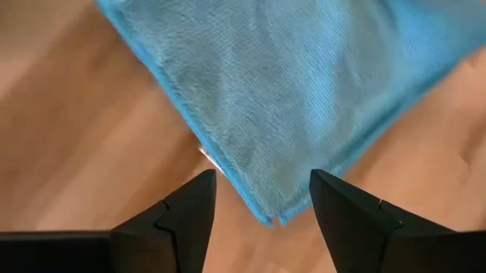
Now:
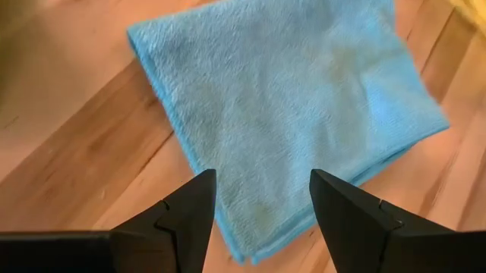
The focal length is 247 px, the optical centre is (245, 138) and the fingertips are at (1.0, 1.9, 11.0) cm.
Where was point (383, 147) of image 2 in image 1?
[419, 70]
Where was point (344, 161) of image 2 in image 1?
[370, 98]
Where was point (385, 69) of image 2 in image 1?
out of view
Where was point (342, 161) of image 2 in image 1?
[368, 99]
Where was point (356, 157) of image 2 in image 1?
[384, 90]
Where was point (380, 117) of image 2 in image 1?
[412, 34]
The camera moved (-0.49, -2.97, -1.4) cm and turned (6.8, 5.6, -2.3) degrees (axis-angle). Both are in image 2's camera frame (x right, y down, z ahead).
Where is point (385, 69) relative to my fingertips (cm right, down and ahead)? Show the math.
Same point in image 1: out of view, so can't triangulate
Estimated depth ≈ 20.8 cm
Right of the camera ≈ 12.0 cm
Down from the camera ≈ -5.9 cm
Offset = (right, down, depth) − fingertips = (12.0, -5.9, 20.8) − (1.0, 1.9, 11.0) = (11.0, -7.8, 9.8) cm
If I closed now, would that point be between the fingertips? no
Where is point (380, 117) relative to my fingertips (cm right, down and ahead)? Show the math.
Same point in image 1: (412, 34)
Lens distortion: small
Without the rotation = (412, 34) rotated by (-6.8, -5.6, 2.3) degrees = (376, 77)
Disparity in y = 77 − 117 = -40 px
Pixels from centre = 77 − 138 = -61 px
Depth = (focal length × move down − pixels from centre × move ahead) ÷ disparity = (247 × (-2.97) − (-61) × (-1.4)) ÷ (-40) = (-733.59 − 85.4) ÷ (-40) = -818.99 ÷ (-40) = 20.5 cm
Right of the camera = (x − centre x) × depth ÷ focal length = (380 − 245) × 20.5 ÷ 247 = 11.2 cm
Down from the camera = (y − centre y) × depth ÷ focal length = (117 − 138) × 20.5 ÷ 247 = -1.7 cm
Offset = (right, down, depth) − fingertips = (11.2, -1.7, 20.5) − (1.0, 1.9, 11.0) = (10.2, -3.6, 9.5) cm
If I closed now, would that point be between the fingertips? no
